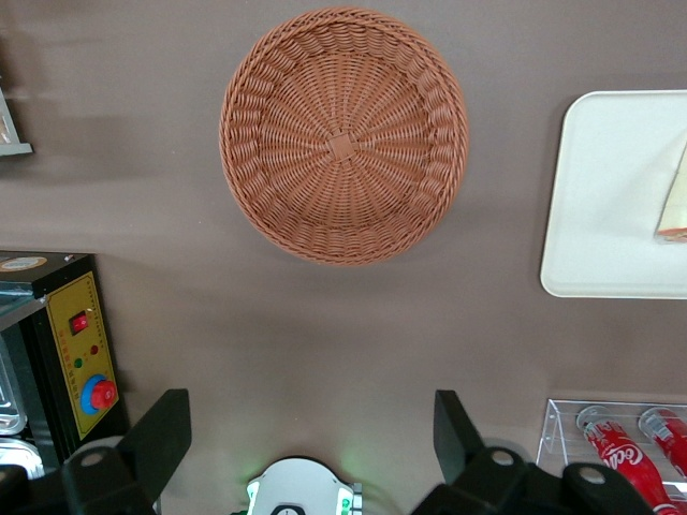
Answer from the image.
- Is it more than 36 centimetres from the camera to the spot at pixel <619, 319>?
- Yep
